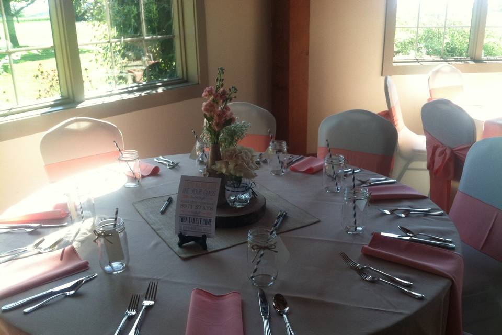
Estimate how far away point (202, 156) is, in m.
1.984
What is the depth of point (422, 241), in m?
1.374
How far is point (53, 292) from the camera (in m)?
1.149
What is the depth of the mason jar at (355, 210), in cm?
146.8
